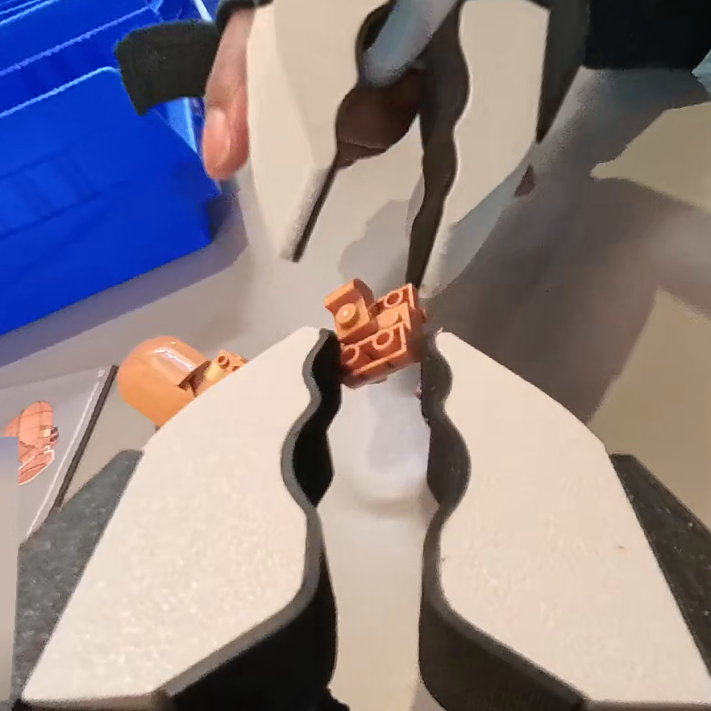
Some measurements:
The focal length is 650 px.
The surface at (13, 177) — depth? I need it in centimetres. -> 31.6 cm from the camera.
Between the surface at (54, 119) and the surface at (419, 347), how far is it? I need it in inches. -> Roughly 9.7 in.
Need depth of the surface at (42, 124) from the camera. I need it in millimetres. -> Estimated at 303 mm.
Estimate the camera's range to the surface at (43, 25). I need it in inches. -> 18.3 in, roughly.
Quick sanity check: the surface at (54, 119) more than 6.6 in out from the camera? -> Yes
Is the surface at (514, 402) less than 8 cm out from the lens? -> No
